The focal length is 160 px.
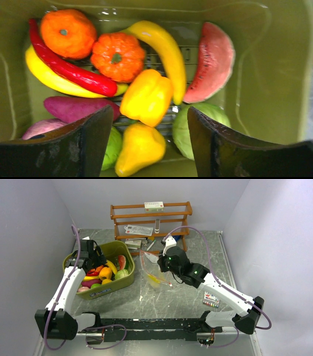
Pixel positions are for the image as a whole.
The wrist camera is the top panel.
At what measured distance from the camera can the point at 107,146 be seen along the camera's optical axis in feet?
0.762

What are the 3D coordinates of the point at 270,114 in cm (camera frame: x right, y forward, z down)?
(16.3, 22.4, 3.6)

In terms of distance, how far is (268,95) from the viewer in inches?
8.86

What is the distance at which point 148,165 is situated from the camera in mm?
263

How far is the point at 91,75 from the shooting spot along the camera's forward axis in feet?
0.728

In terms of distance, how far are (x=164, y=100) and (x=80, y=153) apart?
158 millimetres

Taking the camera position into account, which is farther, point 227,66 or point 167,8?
point 227,66

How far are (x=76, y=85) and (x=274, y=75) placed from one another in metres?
0.280

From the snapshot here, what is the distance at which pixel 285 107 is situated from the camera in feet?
0.658

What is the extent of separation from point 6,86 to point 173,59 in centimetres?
24.0

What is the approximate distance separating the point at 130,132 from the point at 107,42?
0.447ft

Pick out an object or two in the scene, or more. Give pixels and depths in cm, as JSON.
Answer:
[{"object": "yellow pepper", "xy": [147, 97], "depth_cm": 22.6}]

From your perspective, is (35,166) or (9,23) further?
(9,23)

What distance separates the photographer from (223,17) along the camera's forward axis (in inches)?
10.19

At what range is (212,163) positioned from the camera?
0.273 feet

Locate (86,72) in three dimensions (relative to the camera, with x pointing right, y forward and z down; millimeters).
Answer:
(-97, 221, -24)

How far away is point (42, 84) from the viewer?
0.846 feet

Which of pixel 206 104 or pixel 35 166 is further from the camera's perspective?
pixel 206 104
